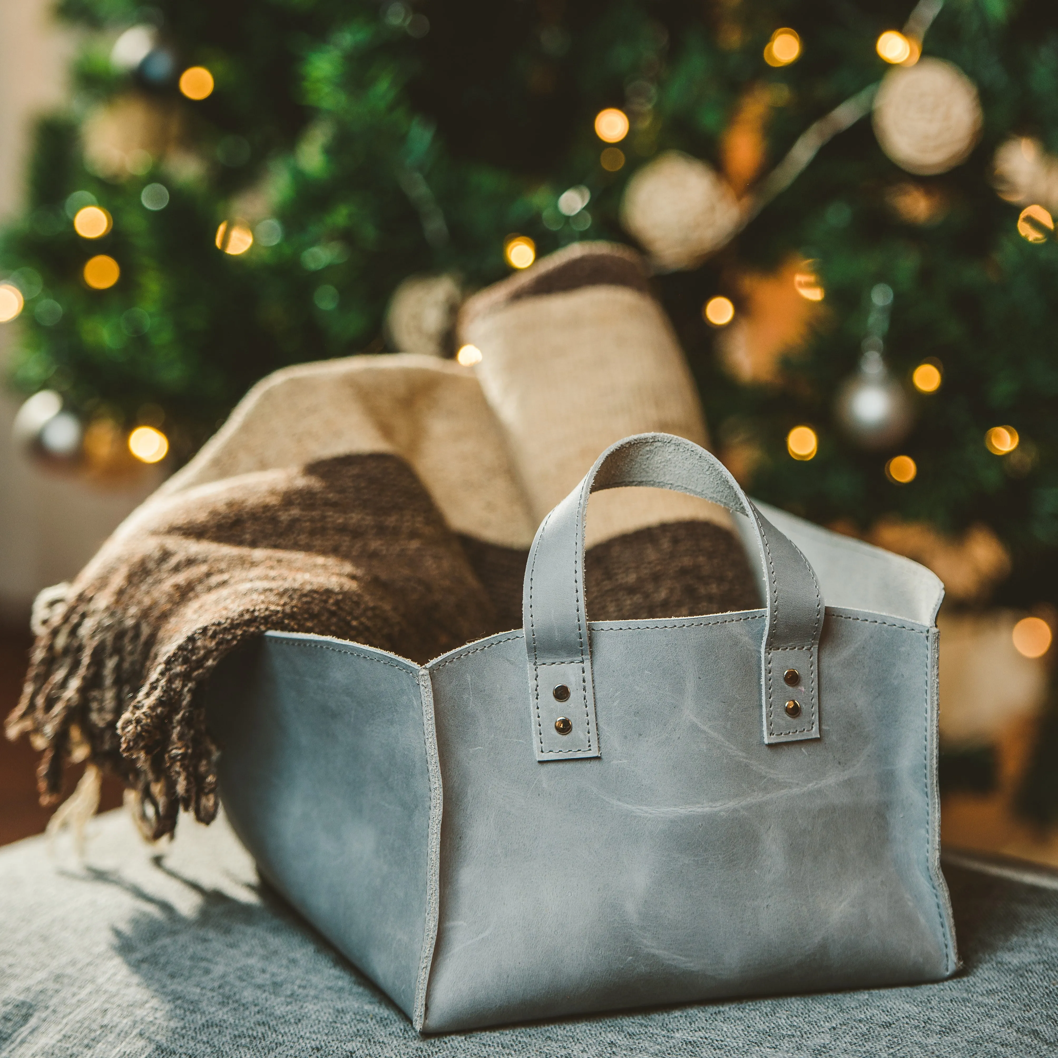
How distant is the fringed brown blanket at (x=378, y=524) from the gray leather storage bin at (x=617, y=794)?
21.5 centimetres
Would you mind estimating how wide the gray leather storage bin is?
23.9 centimetres
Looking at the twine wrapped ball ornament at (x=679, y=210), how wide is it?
8.1 centimetres
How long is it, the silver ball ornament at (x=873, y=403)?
7.6 centimetres
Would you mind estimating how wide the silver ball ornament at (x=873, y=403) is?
5.1 centimetres
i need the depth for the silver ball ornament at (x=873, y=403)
96.7 centimetres
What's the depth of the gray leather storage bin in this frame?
61.1 centimetres
